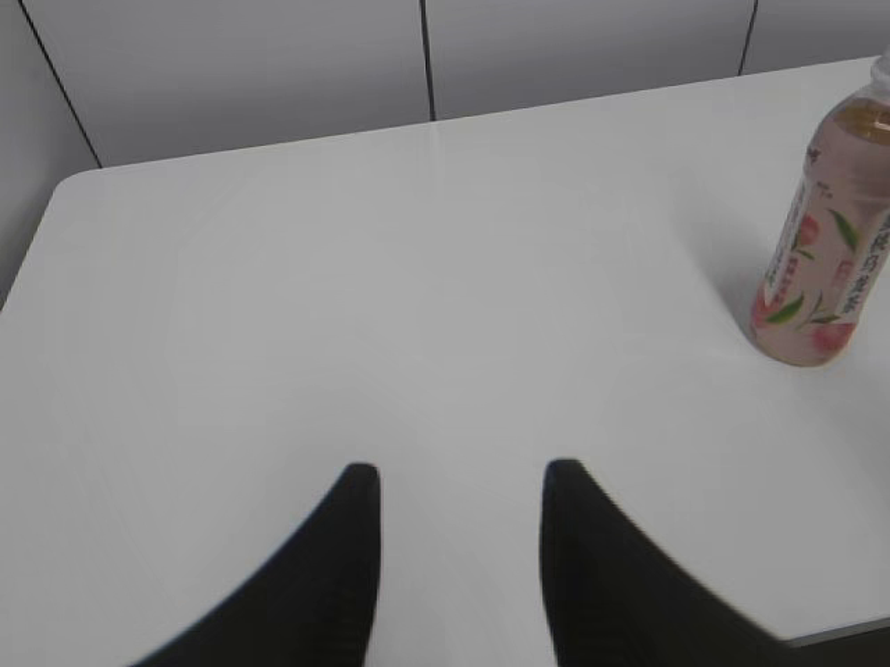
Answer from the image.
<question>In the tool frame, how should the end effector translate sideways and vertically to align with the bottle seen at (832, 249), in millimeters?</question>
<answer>Right: 219 millimeters, down: 35 millimeters.</answer>
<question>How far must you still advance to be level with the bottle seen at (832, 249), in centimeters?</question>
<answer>28.7 centimeters.</answer>
